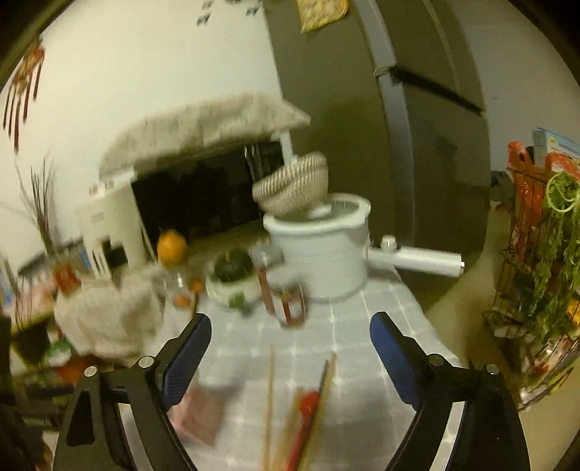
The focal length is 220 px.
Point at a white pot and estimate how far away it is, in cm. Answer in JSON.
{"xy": [325, 241], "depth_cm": 39.2}
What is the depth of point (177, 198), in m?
0.52
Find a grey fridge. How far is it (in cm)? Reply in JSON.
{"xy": [385, 80], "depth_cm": 37.5}
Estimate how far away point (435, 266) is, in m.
0.35
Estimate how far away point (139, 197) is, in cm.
47.0
